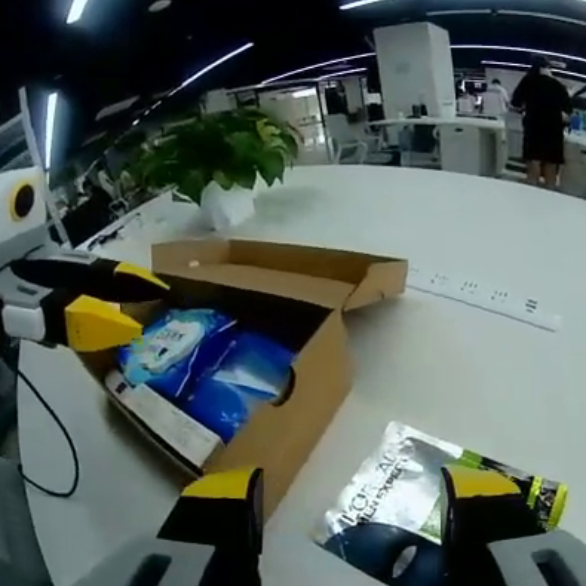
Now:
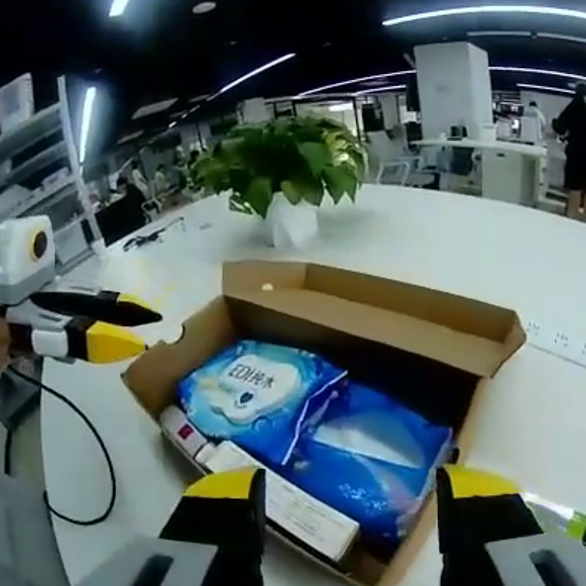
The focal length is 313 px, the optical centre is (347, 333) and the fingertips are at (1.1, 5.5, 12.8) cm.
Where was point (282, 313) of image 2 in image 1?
[192, 280]
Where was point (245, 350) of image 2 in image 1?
[171, 317]
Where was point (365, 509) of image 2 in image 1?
[234, 430]
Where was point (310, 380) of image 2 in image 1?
[208, 330]
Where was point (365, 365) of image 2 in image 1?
[255, 316]
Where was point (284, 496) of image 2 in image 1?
[172, 419]
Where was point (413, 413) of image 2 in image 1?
[287, 351]
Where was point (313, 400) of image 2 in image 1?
[207, 346]
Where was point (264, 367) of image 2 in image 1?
[180, 327]
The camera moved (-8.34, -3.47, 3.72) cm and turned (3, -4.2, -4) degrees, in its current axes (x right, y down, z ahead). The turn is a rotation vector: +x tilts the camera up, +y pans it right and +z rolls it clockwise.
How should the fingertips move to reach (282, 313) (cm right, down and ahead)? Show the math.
Same point in image 1: (192, 280)
Lens distortion: too large to triangulate
Depth ≈ 29.1 cm
Right of the camera = (x - centre x) × depth / focal length = (282 - 347) × 29.1 / 313 = -6.0 cm
Down from the camera = (y - centre y) × depth / focal length = (313 - 333) × 29.1 / 313 = -1.9 cm
From the fingertips = (right, down, depth) - fingertips = (-6.0, -1.9, 29.1) - (1.1, 5.5, 12.8) = (-7.1, -7.4, 16.3) cm
Would the fingertips close on that exact spot? no
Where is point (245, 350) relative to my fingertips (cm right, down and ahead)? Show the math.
Same point in image 1: (171, 317)
Lens distortion: too large to triangulate
Depth ≈ 33.8 cm
Right of the camera ≈ -11.4 cm
Down from the camera ≈ 2.0 cm
From the fingertips = (right, down, depth) - fingertips = (-11.4, 2.0, 33.8) - (1.1, 5.5, 12.8) = (-12.5, -3.5, 21.0) cm
Would the fingertips close on that exact spot? no
